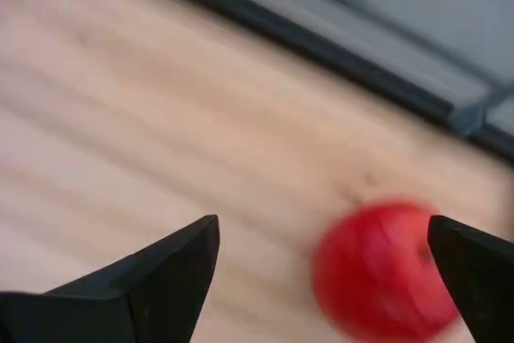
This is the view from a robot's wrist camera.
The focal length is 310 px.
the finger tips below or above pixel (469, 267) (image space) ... Above.
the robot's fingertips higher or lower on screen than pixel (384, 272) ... Higher.
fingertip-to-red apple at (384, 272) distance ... 5 cm.
